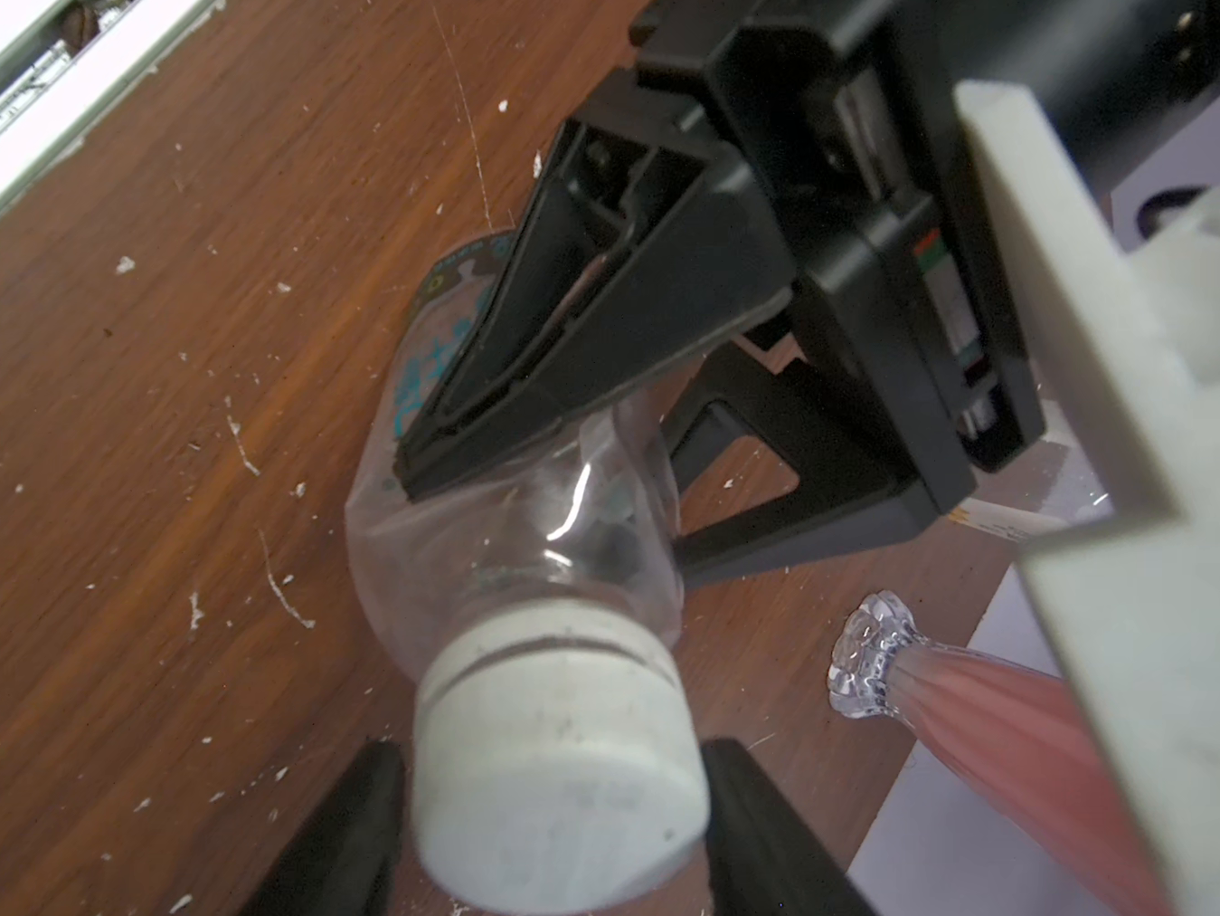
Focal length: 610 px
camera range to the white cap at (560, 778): 8 cm
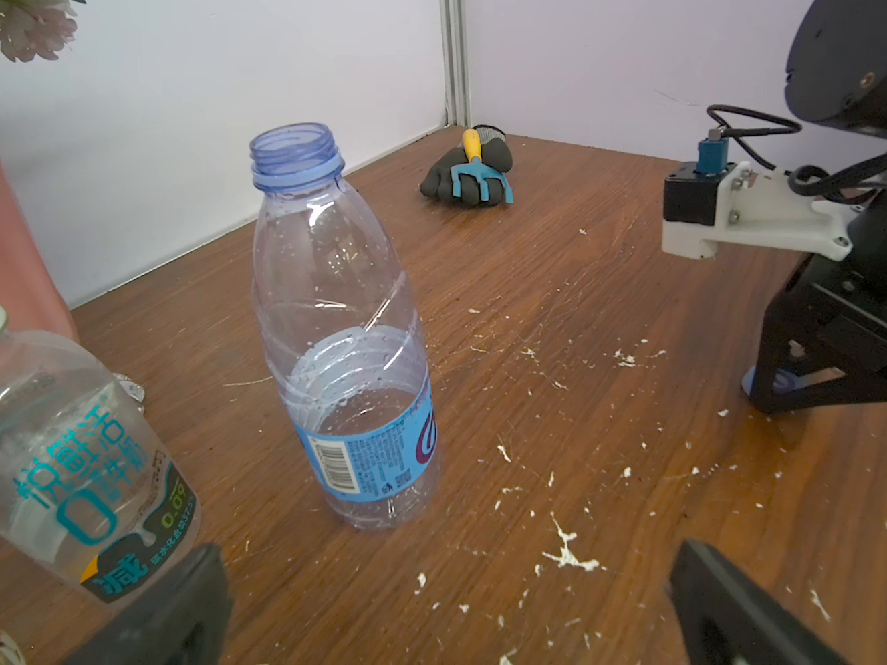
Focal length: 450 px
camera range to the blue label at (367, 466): 21 cm
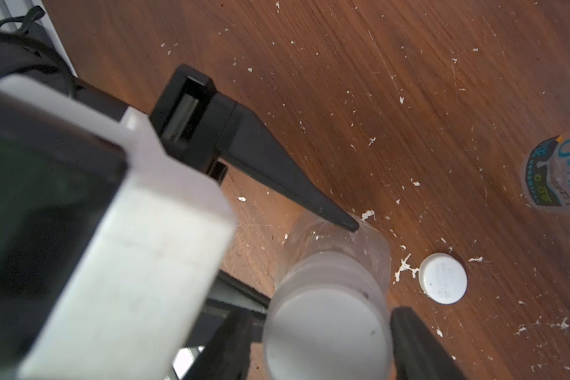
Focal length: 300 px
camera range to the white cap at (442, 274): 28 cm
